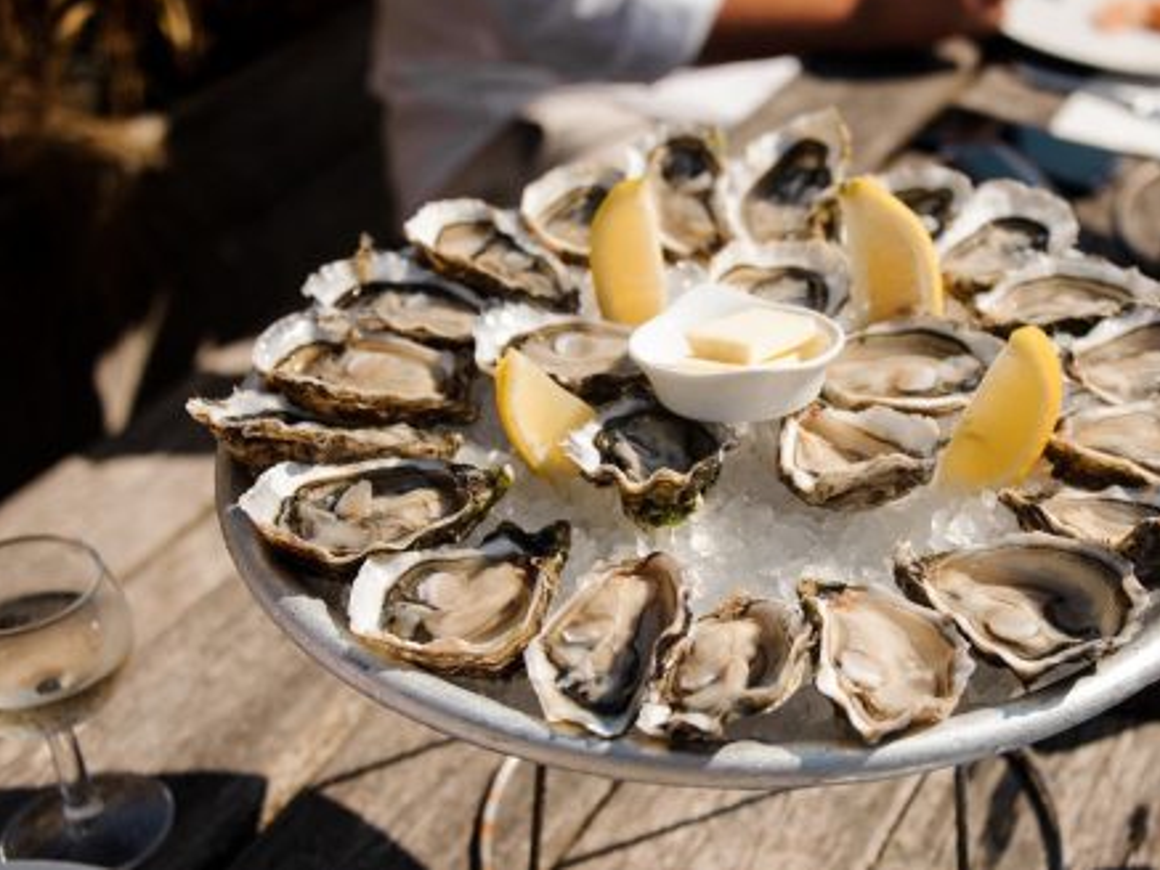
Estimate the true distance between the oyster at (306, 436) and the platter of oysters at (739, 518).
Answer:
6.3 in
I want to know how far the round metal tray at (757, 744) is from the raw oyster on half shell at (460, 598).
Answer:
5.2 in
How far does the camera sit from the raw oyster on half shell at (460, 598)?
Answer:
33.2 in
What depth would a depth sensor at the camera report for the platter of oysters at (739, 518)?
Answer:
34.6 in
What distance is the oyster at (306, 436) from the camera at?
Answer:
34.7 in
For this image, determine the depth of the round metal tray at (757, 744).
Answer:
30.5 in
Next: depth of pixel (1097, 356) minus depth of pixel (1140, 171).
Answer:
-22.6 in
